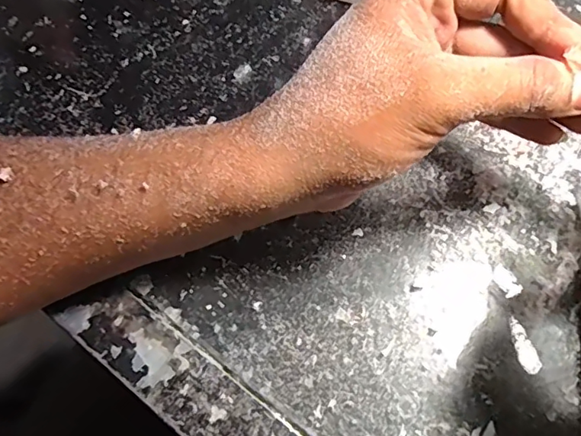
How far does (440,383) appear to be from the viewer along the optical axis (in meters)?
0.24

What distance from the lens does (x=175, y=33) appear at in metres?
0.33

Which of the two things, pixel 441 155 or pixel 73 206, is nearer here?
pixel 73 206

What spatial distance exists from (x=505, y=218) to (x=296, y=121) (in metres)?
0.14

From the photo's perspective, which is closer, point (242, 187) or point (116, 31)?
point (242, 187)

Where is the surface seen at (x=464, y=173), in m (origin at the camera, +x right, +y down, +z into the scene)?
(0.095, -0.024, 0.272)

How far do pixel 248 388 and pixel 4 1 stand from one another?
0.31 m

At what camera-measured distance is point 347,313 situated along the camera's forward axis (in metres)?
0.25

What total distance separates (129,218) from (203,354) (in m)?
0.08

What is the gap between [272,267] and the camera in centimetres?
26.3

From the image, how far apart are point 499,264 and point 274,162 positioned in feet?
0.44

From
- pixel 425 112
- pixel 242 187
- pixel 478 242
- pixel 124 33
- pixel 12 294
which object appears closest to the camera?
pixel 425 112

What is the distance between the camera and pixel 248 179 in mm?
196

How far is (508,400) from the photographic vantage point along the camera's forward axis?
0.752 ft

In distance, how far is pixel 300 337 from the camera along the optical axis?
24.8 centimetres

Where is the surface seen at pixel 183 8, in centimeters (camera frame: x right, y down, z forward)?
(-7.1, -14.1, 33.6)

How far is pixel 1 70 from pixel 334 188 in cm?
25.6

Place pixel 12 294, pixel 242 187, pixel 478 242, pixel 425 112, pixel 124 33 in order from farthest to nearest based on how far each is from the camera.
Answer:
pixel 124 33, pixel 478 242, pixel 12 294, pixel 242 187, pixel 425 112

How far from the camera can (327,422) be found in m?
0.23

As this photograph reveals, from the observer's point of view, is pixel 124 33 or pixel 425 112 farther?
pixel 124 33

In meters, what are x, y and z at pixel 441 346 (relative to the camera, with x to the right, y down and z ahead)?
(0.071, 0.059, 0.242)

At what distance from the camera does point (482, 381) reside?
23.4cm

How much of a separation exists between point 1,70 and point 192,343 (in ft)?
0.72
